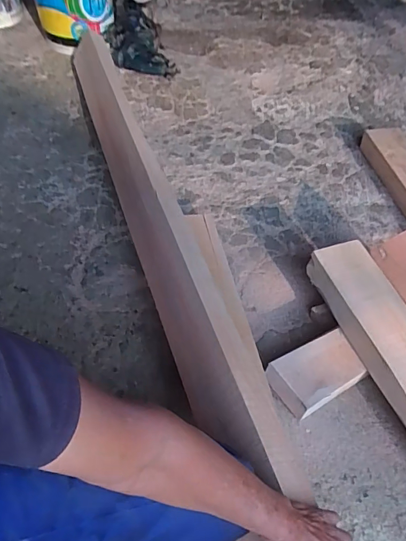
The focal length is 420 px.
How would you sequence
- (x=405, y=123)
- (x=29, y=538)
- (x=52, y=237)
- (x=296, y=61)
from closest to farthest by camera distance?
(x=29, y=538) → (x=52, y=237) → (x=405, y=123) → (x=296, y=61)

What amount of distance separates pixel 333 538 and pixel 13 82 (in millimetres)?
1662

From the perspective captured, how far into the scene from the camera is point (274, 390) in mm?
815

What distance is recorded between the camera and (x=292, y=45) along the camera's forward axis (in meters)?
1.876

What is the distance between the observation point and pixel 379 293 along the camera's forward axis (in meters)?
0.868

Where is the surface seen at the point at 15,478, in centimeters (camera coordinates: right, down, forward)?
(-21.1, 23.5, 43.4)

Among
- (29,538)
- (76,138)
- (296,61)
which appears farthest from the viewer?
(296,61)

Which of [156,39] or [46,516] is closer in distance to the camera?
[46,516]

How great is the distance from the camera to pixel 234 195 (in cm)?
126.4

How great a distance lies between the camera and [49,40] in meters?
1.688

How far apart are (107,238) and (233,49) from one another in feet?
3.475

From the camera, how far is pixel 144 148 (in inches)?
48.17

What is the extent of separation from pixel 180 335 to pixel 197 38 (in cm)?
145.5

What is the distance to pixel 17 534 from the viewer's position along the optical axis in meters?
0.405

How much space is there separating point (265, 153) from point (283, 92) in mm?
385

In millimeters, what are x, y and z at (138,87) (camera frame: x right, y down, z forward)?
(-228, -616, 1596)

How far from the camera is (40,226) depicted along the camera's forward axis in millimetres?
1117

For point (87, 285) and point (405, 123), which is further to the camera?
point (405, 123)

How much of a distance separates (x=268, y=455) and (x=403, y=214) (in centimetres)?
94.2

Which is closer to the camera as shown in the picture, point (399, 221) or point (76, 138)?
point (399, 221)

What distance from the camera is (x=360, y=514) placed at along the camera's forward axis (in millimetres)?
681

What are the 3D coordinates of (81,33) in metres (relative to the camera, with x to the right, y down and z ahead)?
(-0.412, -0.776, 1.575)

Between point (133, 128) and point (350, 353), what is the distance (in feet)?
2.848
